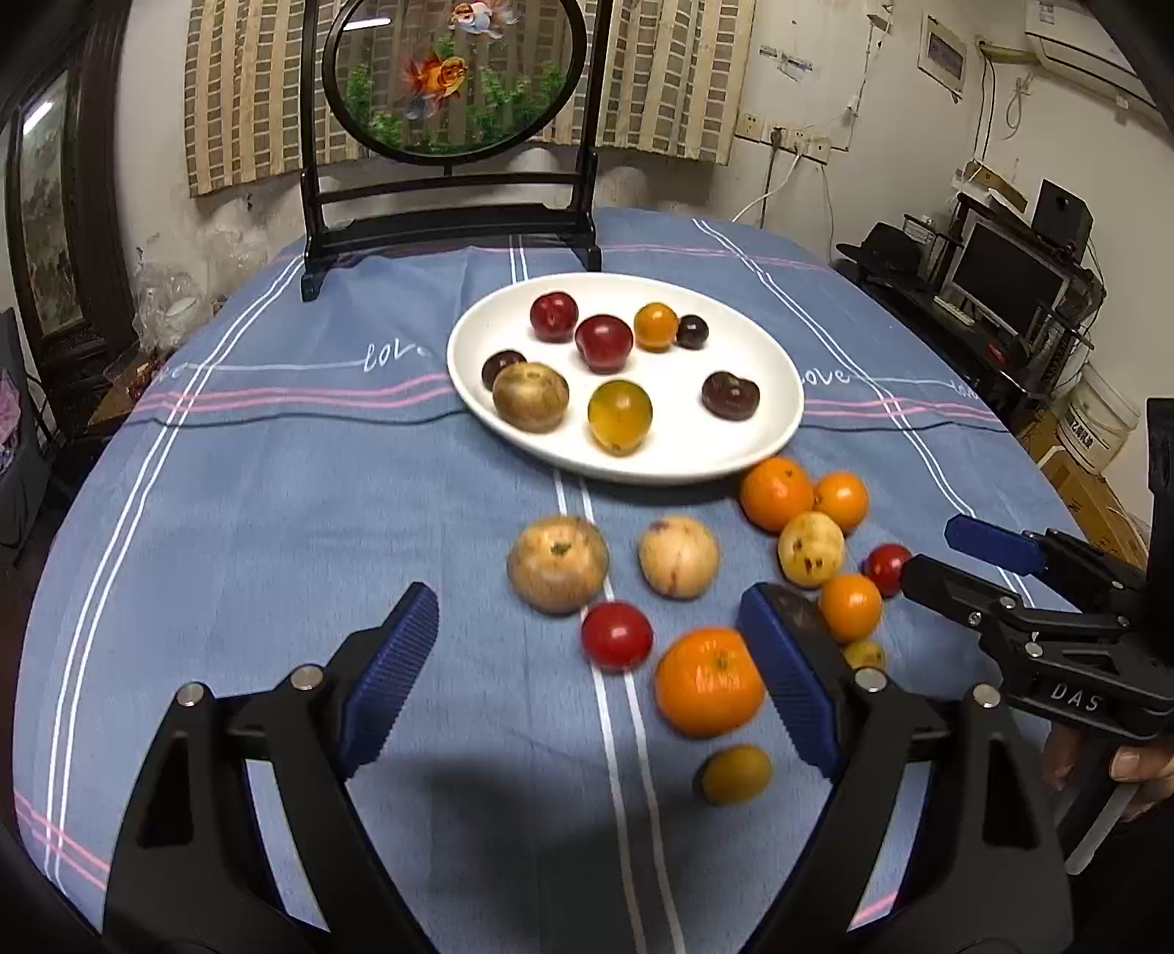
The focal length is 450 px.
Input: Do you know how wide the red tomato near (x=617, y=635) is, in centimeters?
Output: Somewhere near 3.0 centimeters.
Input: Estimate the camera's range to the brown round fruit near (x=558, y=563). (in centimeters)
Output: The camera is 18.7 centimeters from the brown round fruit near (x=558, y=563).
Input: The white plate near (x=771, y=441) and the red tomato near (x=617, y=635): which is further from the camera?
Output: The white plate sits farther back.
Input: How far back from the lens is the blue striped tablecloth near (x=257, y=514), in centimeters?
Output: About 20.9 centimeters from the camera.
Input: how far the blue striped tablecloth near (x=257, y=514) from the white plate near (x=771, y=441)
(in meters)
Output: Roughly 0.308 meters in a straight line.
